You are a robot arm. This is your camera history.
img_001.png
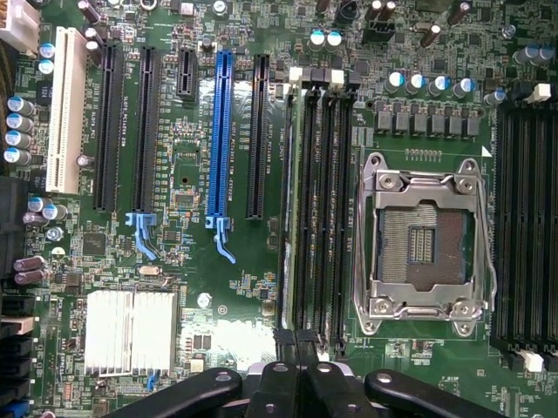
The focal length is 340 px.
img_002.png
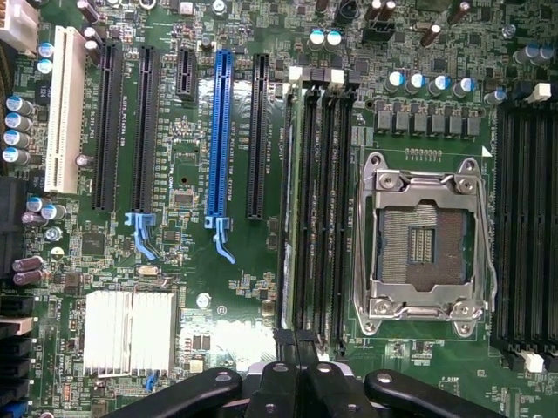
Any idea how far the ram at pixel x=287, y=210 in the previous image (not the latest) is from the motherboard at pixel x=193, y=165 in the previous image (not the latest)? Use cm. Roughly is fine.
6 cm
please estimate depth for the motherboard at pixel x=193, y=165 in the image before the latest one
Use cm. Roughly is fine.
19 cm
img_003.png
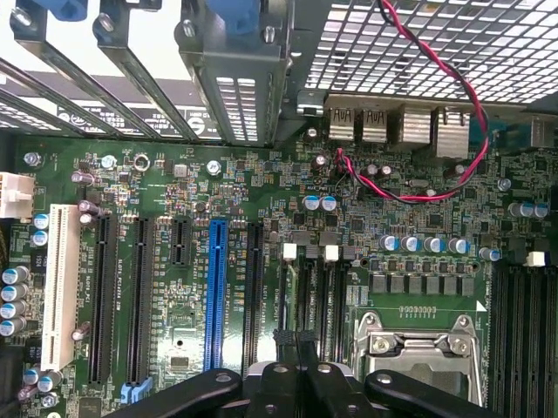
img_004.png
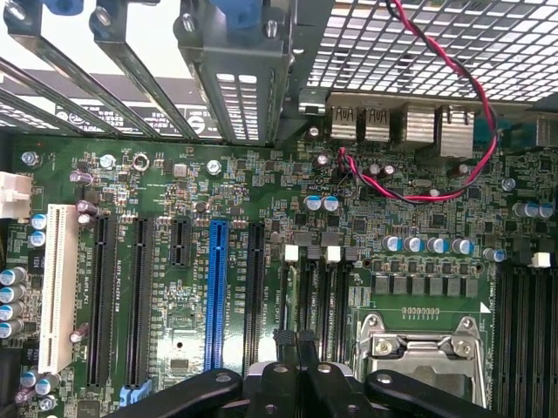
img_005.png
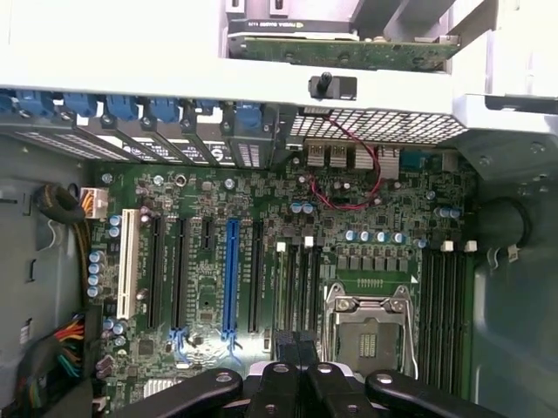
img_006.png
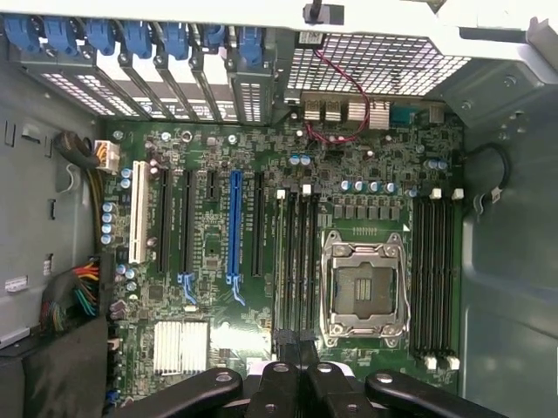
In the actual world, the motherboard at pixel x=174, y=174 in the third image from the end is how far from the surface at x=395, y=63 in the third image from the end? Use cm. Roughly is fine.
13 cm
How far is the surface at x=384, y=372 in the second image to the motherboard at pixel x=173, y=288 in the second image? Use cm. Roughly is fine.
13 cm
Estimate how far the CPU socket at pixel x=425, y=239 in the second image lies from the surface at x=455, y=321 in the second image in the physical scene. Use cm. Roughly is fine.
5 cm
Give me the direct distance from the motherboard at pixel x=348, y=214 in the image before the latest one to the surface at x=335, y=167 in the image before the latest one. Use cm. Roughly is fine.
4 cm
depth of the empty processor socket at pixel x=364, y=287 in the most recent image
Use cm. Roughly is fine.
31 cm
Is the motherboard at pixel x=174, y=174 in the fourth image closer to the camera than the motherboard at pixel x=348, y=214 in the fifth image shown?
yes
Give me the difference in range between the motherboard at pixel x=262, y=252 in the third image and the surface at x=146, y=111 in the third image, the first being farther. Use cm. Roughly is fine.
5 cm
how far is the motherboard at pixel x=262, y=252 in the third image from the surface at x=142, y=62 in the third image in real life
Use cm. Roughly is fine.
12 cm
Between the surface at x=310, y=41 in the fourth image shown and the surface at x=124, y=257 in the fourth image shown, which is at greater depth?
the surface at x=124, y=257 in the fourth image shown
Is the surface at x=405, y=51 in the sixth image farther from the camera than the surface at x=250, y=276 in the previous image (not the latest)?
no
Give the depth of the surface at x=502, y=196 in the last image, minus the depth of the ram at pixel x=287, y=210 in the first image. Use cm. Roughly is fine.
7 cm
